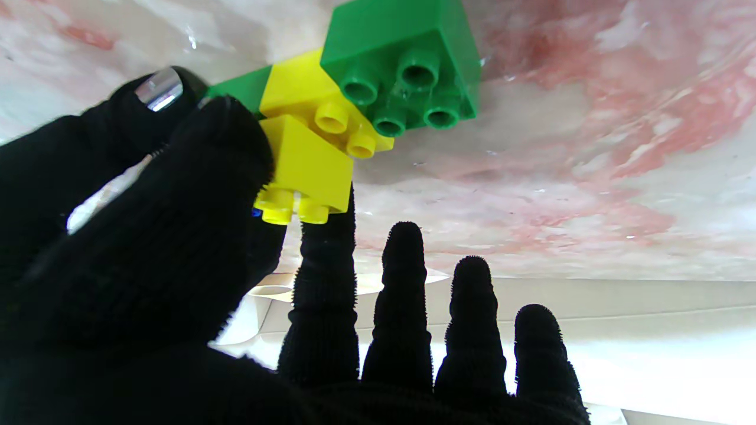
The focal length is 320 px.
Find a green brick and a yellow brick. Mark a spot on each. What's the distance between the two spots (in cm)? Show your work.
Green brick: at (400, 61), depth ≈ 7.6 cm
Yellow brick: at (303, 95), depth ≈ 9.5 cm
Gap across the image ≈ 2.7 cm
Depth gap = 9.5 - 7.6 = 1.9 cm
Straight-line distance = √(gap across the image² + depth gap²) = √(2.7² + 1.9²) = 3.3 cm
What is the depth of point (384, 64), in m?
0.079
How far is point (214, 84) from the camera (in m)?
0.122
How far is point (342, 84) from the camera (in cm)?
8.2
